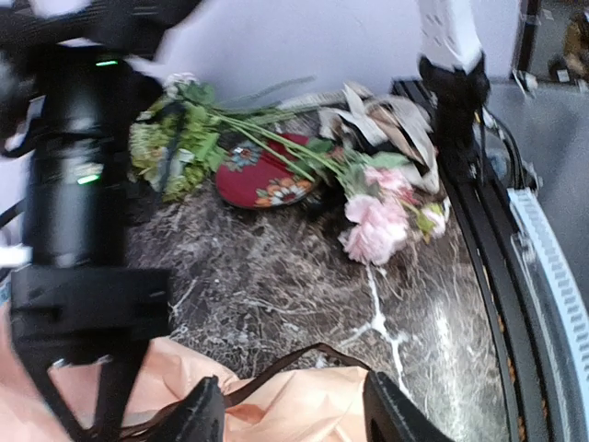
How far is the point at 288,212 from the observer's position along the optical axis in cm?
39.3

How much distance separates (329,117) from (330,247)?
0.723 feet

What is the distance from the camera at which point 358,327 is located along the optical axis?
0.927 feet

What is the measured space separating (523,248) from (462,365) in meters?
0.158

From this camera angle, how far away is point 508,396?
20.3 centimetres

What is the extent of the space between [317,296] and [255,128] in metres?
0.286

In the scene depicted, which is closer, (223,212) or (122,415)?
(122,415)

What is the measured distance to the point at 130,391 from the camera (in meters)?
0.119

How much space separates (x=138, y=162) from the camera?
437 millimetres

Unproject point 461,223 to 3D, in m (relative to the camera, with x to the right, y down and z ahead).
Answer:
(0.205, 0.001, 0.332)

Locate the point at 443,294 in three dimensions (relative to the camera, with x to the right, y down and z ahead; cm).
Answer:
(15.6, 7.2, 28.4)

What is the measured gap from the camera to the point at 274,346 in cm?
28.6

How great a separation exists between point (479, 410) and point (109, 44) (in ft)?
1.137

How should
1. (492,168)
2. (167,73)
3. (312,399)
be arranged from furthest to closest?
(167,73)
(492,168)
(312,399)

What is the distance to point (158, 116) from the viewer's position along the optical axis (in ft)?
1.485

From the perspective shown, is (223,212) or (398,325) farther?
(223,212)

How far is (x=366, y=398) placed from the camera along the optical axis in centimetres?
8.0
